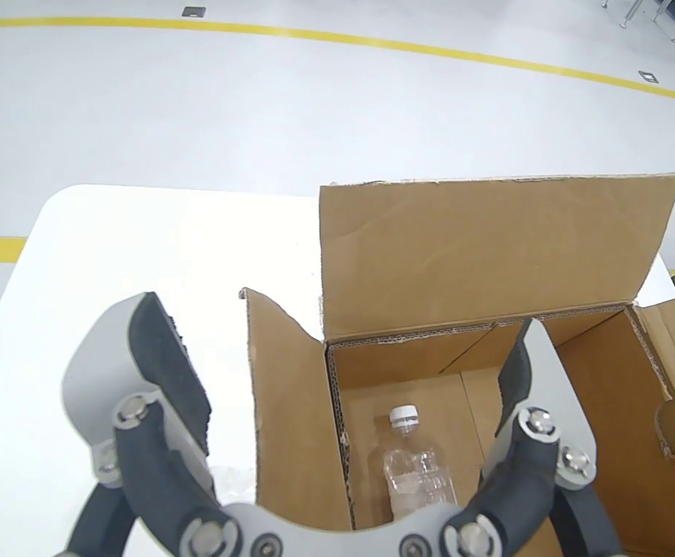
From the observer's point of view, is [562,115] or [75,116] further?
[562,115]

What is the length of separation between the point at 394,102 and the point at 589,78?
1.419m

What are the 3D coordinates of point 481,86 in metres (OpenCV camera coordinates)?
(0.775, -1.039, 1.911)

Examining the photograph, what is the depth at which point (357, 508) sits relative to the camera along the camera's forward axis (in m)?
0.351

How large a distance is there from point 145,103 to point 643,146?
8.328 ft

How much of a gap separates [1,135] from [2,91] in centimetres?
29.6

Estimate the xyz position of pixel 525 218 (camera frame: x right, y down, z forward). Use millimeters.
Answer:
(139, -45, 258)

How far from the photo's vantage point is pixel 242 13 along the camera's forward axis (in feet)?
6.414

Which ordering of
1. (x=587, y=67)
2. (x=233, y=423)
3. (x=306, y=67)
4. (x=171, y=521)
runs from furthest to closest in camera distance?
(x=587, y=67), (x=306, y=67), (x=233, y=423), (x=171, y=521)

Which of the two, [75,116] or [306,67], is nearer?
[75,116]

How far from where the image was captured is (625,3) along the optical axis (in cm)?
296.2

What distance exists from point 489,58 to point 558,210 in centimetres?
231.3

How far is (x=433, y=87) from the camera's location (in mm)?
1840

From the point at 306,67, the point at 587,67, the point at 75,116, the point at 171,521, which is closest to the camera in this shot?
the point at 171,521

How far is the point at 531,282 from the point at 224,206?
42.6 cm

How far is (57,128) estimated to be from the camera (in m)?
1.396

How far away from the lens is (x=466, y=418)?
0.407 metres

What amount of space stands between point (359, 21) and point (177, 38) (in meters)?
1.010

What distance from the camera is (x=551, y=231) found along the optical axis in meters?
0.268

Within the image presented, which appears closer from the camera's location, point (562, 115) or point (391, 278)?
point (391, 278)

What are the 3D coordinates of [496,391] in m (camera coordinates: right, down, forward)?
(0.203, 0.144, 0.430)

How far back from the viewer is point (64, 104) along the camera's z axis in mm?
1468

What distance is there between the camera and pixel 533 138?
1.742m
